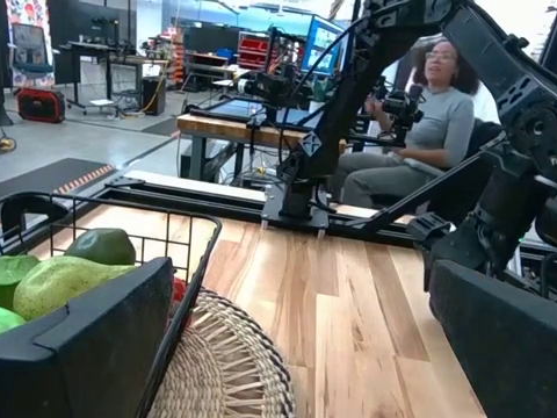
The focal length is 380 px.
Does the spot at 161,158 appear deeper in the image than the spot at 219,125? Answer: Yes
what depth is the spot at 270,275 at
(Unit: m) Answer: 0.55 m
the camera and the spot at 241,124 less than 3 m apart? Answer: Yes
